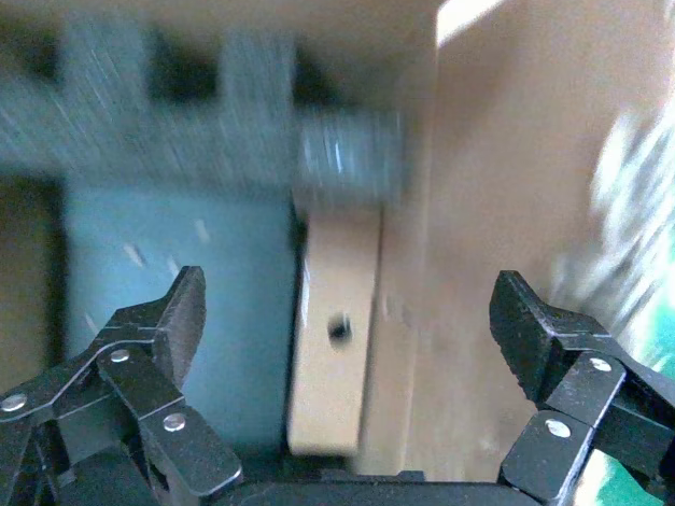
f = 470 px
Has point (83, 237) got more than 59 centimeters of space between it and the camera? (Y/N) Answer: N
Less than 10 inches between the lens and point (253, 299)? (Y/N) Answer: N
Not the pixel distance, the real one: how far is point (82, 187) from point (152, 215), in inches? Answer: Roughly 1.9 inches.
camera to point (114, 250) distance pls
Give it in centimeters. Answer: 31.6 centimeters.
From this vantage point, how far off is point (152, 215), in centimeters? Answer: Estimated at 31.6 centimeters.
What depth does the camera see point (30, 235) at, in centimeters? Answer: Roughly 29.6 centimeters from the viewpoint.
